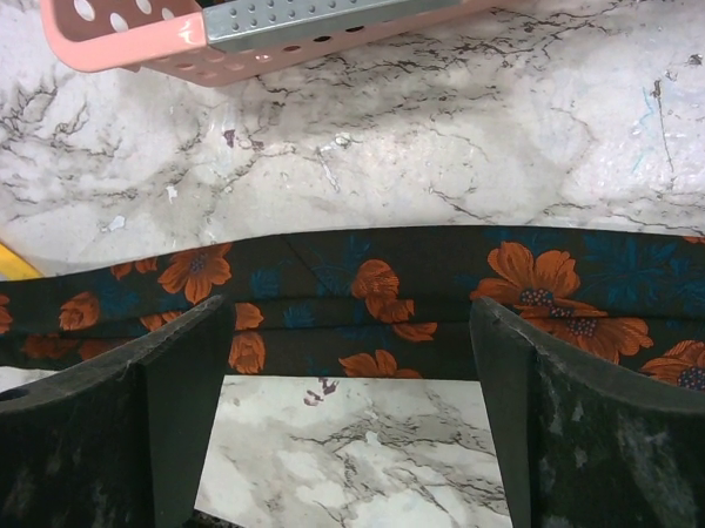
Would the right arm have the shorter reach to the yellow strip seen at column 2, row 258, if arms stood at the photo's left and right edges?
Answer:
no
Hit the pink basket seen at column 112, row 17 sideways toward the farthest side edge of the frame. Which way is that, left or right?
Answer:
right
